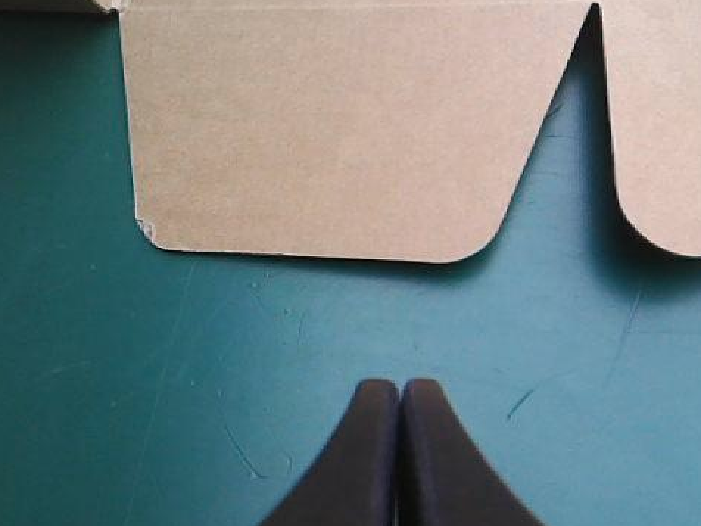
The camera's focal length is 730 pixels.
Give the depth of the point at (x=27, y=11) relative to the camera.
293 mm
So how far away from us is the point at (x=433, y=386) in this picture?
115 mm
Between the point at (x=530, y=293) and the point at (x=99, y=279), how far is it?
141 mm
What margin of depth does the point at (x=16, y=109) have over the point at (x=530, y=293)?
46 mm
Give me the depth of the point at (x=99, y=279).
247 mm
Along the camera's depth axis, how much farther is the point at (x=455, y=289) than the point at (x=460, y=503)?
151 mm
